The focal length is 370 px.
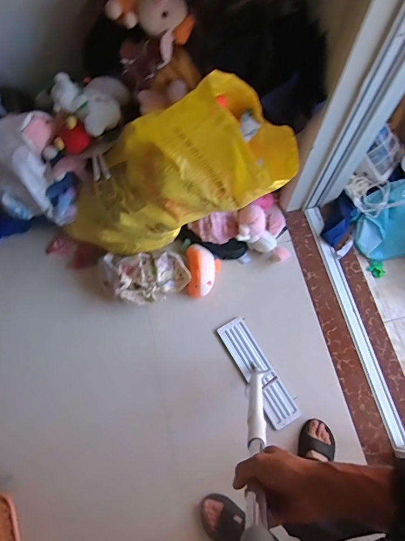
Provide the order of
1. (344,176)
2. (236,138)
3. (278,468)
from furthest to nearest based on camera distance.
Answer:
(344,176) > (236,138) > (278,468)

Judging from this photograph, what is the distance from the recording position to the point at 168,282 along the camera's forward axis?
142.2 cm

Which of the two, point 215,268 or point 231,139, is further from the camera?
point 215,268

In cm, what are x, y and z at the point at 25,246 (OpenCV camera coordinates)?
(-76.5, -10.4, 159.9)

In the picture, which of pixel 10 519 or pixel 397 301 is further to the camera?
pixel 397 301

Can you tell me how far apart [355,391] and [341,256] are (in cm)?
52.9

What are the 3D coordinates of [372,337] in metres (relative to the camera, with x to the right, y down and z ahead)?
(0.662, 0.260, 1.441)

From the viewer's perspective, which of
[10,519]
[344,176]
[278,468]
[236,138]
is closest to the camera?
[278,468]

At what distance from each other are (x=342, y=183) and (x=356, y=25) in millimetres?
722

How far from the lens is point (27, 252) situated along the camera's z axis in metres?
1.604

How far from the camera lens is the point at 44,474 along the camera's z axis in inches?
52.54

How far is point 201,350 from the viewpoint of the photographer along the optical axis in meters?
1.452

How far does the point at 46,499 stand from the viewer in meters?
1.315

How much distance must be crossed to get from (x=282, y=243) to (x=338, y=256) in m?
0.243

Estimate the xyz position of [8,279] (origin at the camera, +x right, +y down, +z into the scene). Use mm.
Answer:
(-845, 39, 1614)

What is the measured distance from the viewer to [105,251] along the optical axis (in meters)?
1.549

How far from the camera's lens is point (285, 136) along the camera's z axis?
3.765ft

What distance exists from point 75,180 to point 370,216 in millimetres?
1215

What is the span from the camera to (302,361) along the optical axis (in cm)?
144.0

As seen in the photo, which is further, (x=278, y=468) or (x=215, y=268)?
(x=215, y=268)

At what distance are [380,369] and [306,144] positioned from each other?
877 millimetres

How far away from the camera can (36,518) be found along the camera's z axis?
4.223 feet

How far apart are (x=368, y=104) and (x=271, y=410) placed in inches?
42.67
